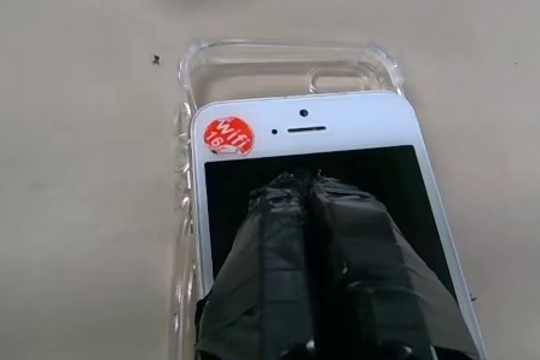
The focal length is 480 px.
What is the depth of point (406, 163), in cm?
11.6
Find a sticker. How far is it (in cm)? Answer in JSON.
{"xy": [227, 134], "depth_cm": 11.4}
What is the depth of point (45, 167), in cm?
11.1
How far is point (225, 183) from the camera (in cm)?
11.0
